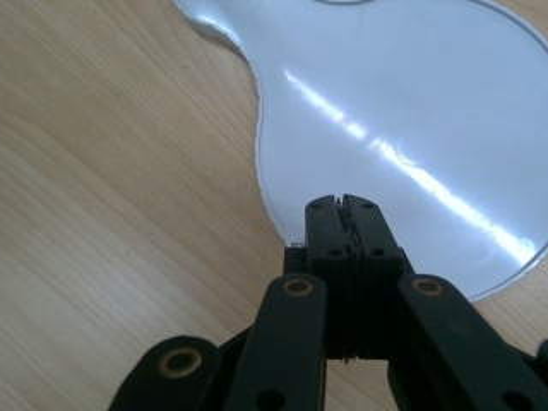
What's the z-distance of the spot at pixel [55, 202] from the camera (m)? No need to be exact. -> About 0.24 m.
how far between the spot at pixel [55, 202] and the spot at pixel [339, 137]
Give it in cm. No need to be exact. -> About 18 cm.
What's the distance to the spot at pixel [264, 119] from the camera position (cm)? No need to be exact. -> About 20 cm.
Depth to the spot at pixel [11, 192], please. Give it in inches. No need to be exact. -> About 10 in.
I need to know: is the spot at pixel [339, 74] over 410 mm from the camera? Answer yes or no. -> No.
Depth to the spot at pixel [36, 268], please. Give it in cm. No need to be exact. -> About 25 cm.
